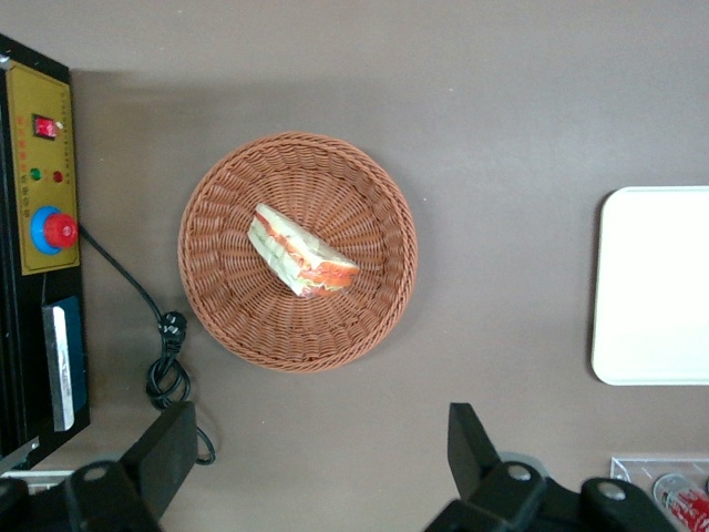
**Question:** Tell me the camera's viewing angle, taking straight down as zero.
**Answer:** 7 deg

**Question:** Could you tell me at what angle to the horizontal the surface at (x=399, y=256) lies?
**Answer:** 59 deg

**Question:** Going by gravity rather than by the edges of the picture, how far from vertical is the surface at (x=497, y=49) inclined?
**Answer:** 90 deg

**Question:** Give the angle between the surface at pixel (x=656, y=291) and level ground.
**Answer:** 0 deg

